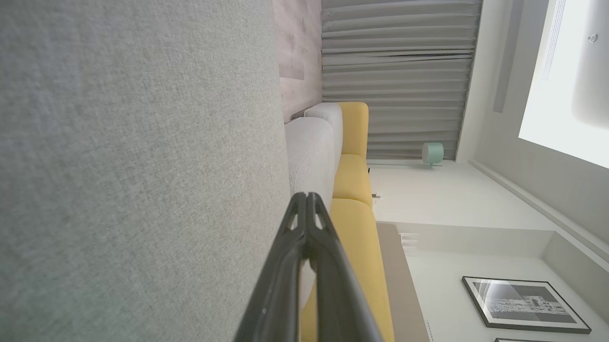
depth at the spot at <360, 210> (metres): 1.63
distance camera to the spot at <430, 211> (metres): 2.18
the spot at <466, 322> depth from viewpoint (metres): 1.39
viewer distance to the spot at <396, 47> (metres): 3.15
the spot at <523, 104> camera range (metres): 2.51
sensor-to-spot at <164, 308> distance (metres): 0.13
